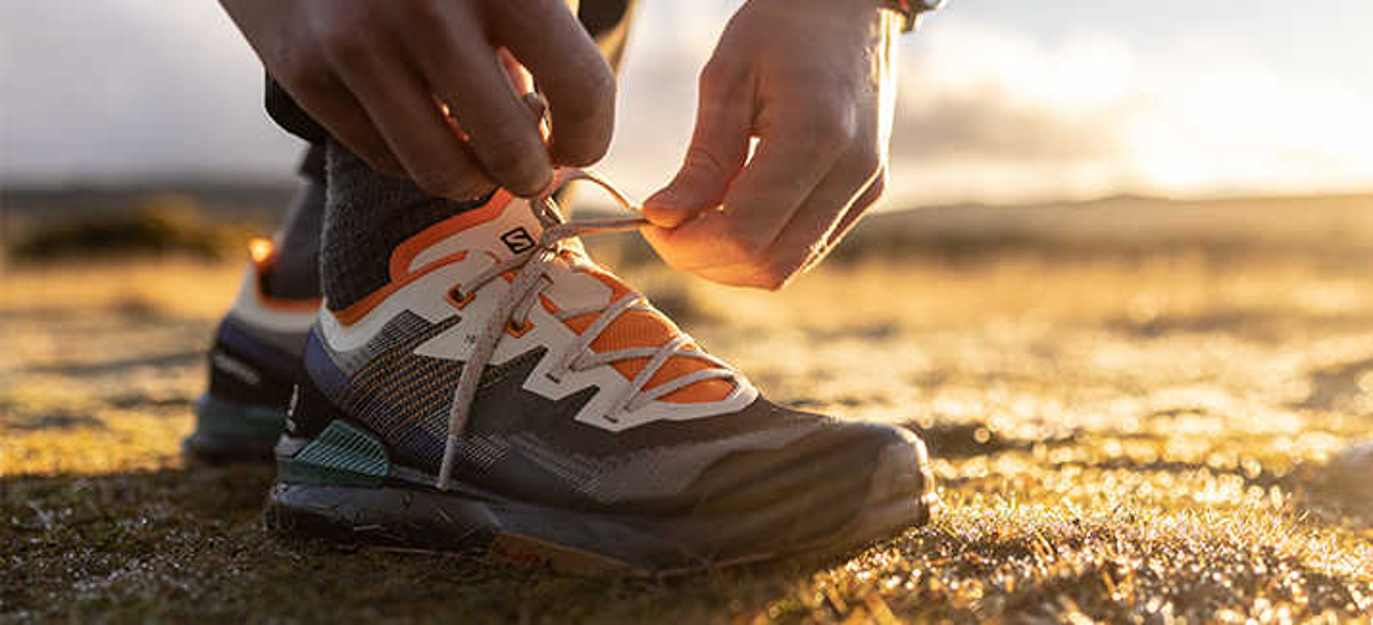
Q1. distance from camera to the rubber outsole near <599, 533>?
A1. 0.423 m.

Q2. Check whether the spot at pixel <427, 2> lies at a greater depth than the orange and black hiking shoe near <562, 420>. Write 1 for yes and 0 for no.
A2. 0

Q3. Measure the straight-line distance from the rubber outsole near <599, 533> to the orange and black hiking shoe near <562, 420>.
A3. 0.060 m.

Q4. Please give distance of the spot at pixel <533, 391> from the spot at pixel <341, 8>.
A4. 0.189 m.

Q5. is the spot at pixel <789, 529> closer than 0.2 m to the camera
Write 1 for yes and 0 for no.
A5. 0

Q6. In this picture, how far from the camera is the spot at pixel <341, 8>?
A6. 0.361 m.

Q7. What is the direct line distance between the spot at pixel <427, 2> and the spot at pixel <789, 529>?
A7. 0.245 m.

Q8. What depth does the camera see the spot at pixel <533, 391> at?
A8. 0.471 m.

